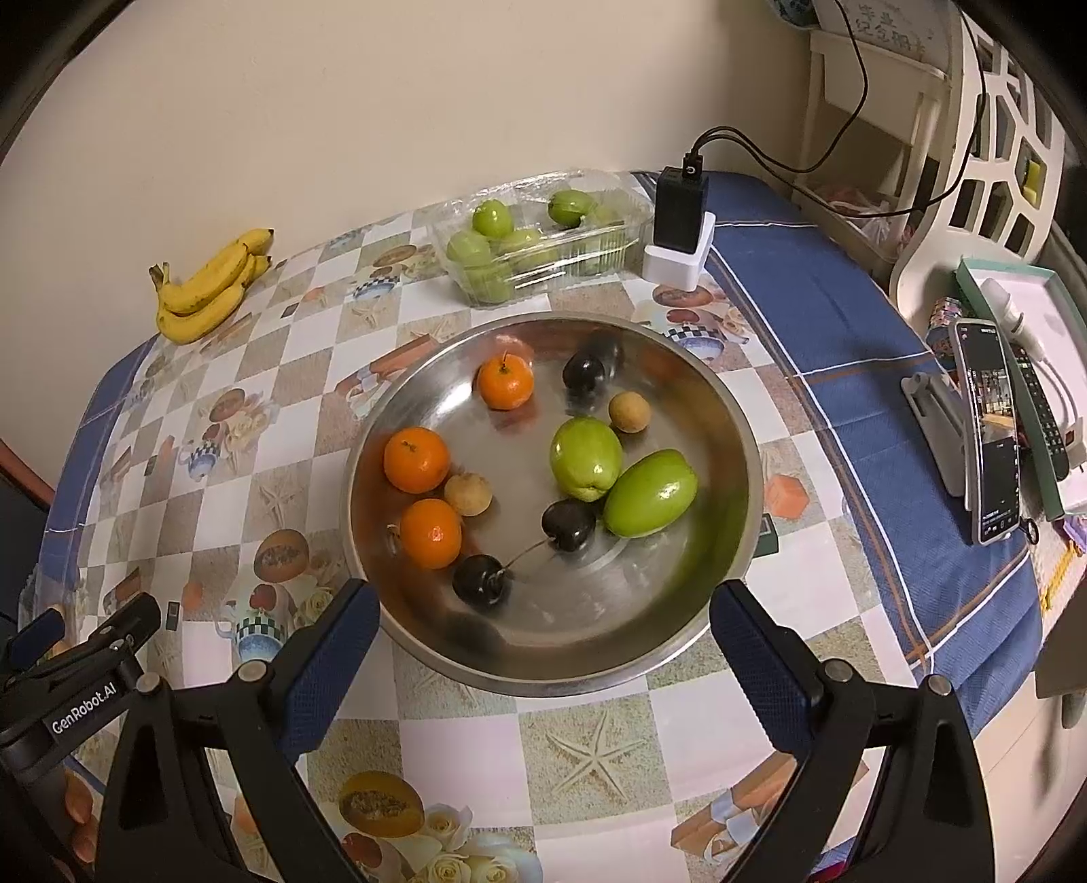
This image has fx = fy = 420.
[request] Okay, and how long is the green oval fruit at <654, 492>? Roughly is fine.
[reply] 5cm.
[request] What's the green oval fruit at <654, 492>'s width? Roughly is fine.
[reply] 3cm.
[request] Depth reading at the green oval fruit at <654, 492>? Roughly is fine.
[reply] 20cm.
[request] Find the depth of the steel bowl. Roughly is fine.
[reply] 20cm.
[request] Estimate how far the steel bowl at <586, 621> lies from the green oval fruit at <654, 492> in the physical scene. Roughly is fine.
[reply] 7cm.
